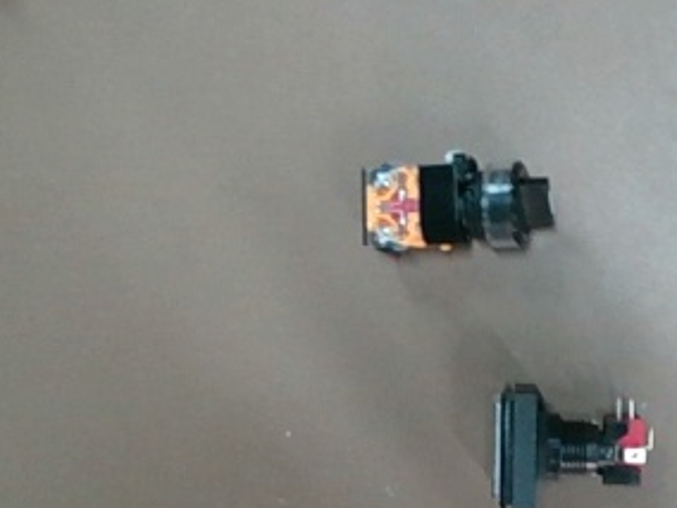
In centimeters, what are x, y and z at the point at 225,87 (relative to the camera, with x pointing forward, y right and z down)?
(44.2, -5.0, -7.5)

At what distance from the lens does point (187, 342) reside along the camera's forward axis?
44.4cm

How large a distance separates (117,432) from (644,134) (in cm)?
28.1

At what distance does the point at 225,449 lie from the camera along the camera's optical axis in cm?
43.6

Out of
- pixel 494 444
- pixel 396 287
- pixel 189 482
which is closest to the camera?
pixel 494 444

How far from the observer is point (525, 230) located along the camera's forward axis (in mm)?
382

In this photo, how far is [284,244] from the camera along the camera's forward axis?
43.0 cm

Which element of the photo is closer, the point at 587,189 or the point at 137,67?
the point at 587,189

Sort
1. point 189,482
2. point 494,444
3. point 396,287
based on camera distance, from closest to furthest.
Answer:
point 494,444, point 396,287, point 189,482

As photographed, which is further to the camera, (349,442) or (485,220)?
(349,442)

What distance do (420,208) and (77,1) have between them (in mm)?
205

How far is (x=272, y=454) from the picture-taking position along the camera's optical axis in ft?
1.405

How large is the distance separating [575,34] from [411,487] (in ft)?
0.686

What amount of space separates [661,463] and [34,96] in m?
0.341

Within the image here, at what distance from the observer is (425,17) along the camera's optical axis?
41.2cm

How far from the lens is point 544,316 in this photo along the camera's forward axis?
39.0 cm

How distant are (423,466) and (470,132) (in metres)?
0.148

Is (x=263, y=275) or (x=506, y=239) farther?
(x=263, y=275)

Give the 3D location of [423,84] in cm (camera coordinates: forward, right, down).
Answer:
(41.1, 3.8, -7.3)

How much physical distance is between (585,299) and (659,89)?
9.2 centimetres

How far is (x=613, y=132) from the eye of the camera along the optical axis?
1.259ft

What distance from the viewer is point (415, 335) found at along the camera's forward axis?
0.408 meters

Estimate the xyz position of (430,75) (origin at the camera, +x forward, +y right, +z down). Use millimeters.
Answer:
(410, 41, -77)
